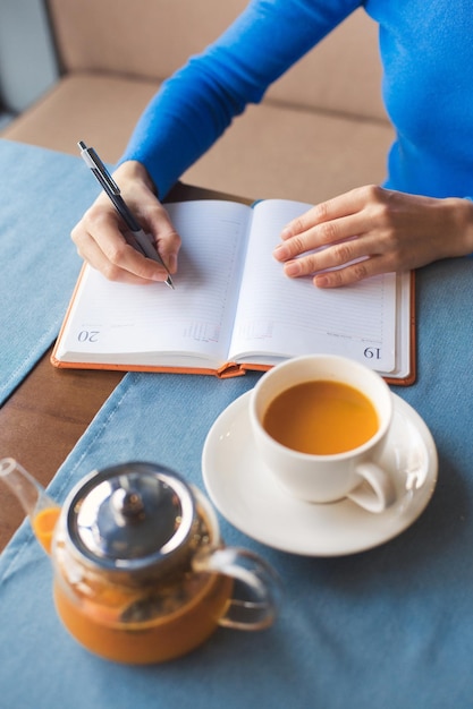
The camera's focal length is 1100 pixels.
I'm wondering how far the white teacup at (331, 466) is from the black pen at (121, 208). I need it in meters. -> 0.335 meters
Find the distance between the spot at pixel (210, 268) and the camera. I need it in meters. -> 0.923 meters
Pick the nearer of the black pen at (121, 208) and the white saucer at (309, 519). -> The white saucer
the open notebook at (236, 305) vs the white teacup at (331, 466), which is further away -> The open notebook
